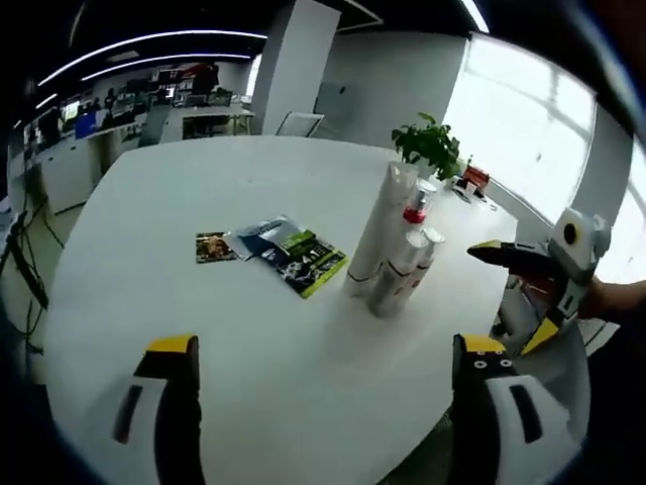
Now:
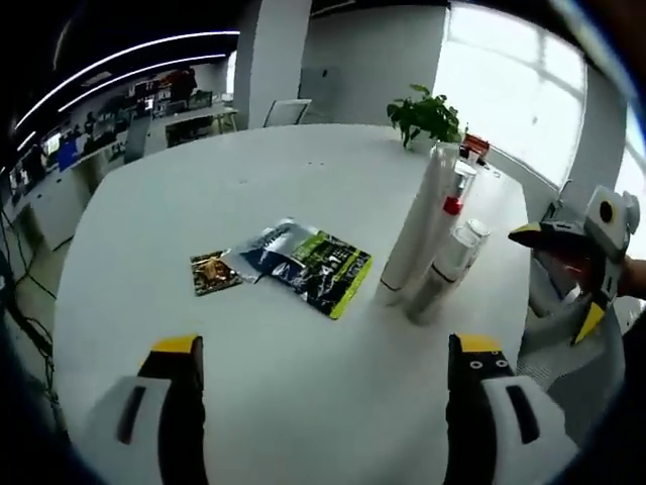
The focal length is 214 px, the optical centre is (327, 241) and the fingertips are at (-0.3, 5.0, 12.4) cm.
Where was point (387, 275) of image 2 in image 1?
[352, 267]
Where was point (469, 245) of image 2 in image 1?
[418, 246]
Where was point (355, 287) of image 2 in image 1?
[328, 276]
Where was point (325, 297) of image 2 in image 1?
[302, 280]
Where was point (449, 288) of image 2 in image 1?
[404, 283]
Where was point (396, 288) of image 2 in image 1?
[359, 279]
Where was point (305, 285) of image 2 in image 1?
[287, 269]
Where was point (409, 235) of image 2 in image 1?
[371, 235]
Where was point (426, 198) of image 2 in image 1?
[383, 205]
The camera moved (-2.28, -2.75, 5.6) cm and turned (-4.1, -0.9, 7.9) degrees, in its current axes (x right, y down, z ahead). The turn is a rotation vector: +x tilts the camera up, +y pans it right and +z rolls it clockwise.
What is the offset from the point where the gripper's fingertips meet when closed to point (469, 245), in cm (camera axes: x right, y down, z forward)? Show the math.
In image 1: (418, 246)
Lens distortion: too large to triangulate
Depth by eye ≈ 15.3 cm
Right of the camera ≈ 12.2 cm
Down from the camera ≈ 0.3 cm
From the fingertips = (right, down, depth) − fingertips = (12.2, 0.3, 15.3) − (-0.3, 5.0, 12.4) = (12.5, -4.7, 2.9) cm
Would the fingertips close on that exact spot? no
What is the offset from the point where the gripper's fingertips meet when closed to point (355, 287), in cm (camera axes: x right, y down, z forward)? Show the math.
In image 1: (328, 276)
Lens distortion: small
With the camera's turn undone = (328, 276) rotated by (4.1, 0.9, -7.9) degrees = (335, 260)
Parallax in y = 260 − 287 = -27 px
Pixels from centre = 260 − 241 = 19 px
Depth = (focal length × move down − pixels from centre × move ahead) ÷ parallax = (214 × (-2.75) − 19 × 5.6) ÷ (-27) = (-588.5 − 106.4) ÷ (-27) = -694.9 ÷ (-27) = 25.7 cm
Right of the camera ≈ 3.5 cm
Down from the camera ≈ 5.6 cm
From the fingertips = (right, down, depth) − fingertips = (3.5, 5.6, 25.7) − (-0.3, 5.0, 12.4) = (3.8, 0.6, 13.3) cm
Would the fingertips close on that exact spot? no
